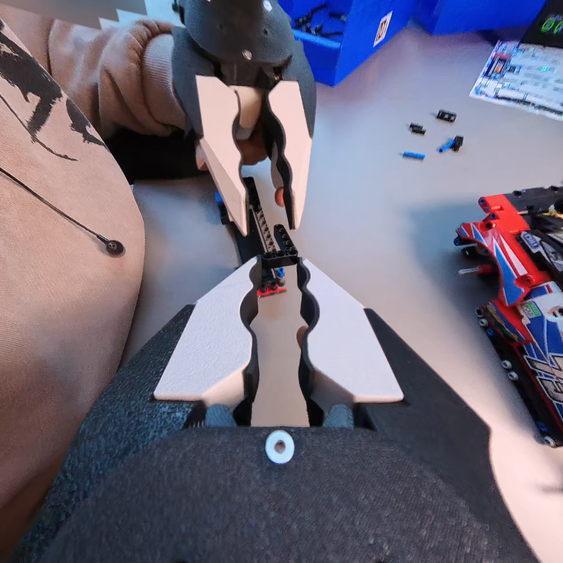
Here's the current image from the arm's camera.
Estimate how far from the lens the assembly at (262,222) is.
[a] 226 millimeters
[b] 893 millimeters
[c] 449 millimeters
a
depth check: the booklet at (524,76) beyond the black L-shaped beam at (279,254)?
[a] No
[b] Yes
b
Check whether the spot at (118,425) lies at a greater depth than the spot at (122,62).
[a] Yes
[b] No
b
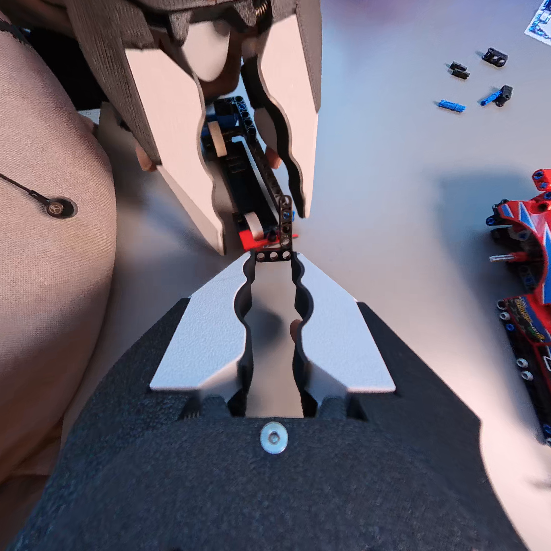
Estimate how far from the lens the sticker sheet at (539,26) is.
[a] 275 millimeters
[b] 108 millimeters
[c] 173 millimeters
a
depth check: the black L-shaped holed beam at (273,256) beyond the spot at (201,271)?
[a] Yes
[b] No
b
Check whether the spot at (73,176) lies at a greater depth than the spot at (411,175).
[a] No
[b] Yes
a
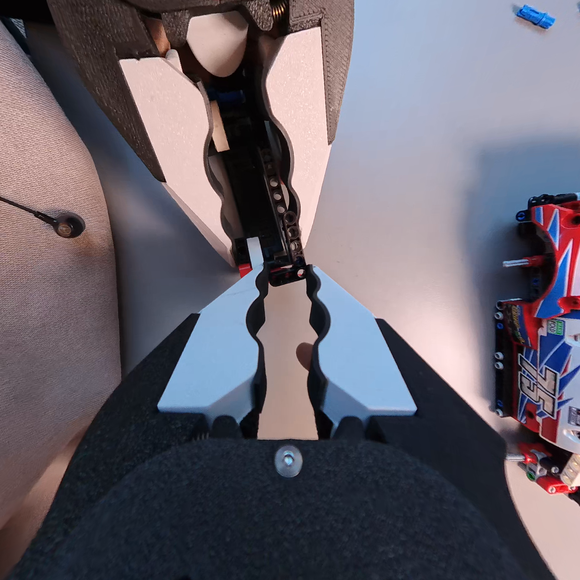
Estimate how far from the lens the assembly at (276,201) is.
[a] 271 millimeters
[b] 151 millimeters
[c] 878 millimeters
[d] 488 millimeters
b
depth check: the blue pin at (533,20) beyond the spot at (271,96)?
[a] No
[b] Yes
b
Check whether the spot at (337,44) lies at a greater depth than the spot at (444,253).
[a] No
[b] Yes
a
